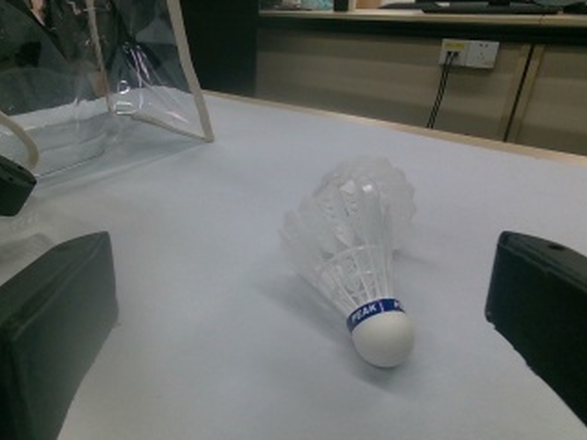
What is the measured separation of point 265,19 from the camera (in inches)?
68.90

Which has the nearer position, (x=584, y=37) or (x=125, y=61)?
(x=125, y=61)

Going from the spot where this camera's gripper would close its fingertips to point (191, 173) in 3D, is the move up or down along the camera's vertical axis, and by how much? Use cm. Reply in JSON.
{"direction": "up", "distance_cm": 4.9}

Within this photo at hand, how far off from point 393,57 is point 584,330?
1.628 meters

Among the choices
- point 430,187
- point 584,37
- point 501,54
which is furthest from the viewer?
point 501,54

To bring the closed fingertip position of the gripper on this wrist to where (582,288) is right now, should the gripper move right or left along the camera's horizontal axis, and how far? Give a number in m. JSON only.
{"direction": "right", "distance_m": 0.051}

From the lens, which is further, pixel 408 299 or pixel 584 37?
pixel 584 37

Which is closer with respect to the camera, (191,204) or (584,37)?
(191,204)

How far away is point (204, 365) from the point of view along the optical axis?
0.172m

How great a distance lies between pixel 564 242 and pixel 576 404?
0.225 metres

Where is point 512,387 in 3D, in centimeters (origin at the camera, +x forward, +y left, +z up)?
(16.9, -8.9, -6.9)

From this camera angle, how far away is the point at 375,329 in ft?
0.541

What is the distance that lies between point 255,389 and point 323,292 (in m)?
0.055

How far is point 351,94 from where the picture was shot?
5.540 ft

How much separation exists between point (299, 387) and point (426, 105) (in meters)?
1.557

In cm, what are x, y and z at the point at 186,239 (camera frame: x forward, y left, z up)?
(26.0, 7.1, -1.3)

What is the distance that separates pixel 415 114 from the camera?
5.200ft

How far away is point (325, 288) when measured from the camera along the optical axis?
190mm

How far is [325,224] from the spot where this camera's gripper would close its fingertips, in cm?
7.9

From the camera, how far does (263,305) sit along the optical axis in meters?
0.207

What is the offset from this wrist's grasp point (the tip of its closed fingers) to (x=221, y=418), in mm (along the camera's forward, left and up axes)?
(38, 29, -70)

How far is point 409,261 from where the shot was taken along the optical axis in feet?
0.804

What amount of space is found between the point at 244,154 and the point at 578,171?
0.304 metres

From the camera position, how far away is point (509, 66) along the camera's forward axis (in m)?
1.358

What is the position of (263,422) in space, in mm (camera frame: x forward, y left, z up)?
(150, 12, -77)

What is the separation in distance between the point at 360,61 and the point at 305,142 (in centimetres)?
132.0

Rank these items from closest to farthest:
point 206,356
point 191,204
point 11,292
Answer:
point 11,292, point 206,356, point 191,204
